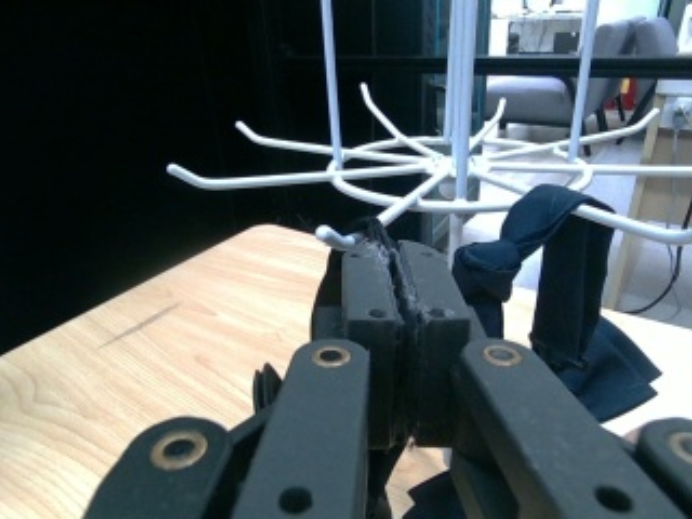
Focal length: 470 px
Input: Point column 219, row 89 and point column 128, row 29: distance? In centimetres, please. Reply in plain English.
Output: The straight-line distance between point column 219, row 89 and point column 128, row 29 is 28.3 centimetres.
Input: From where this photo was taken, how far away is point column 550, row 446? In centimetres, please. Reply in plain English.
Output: Point column 550, row 446 is at a depth of 5.3 centimetres.
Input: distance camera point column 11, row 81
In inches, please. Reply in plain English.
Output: The camera sees point column 11, row 81 at a depth of 36.1 inches.
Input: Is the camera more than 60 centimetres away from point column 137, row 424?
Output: No.
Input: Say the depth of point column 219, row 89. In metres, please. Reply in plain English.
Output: Seen from the camera, point column 219, row 89 lies at a depth of 1.320 metres.
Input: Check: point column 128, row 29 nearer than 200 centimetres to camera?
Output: Yes.
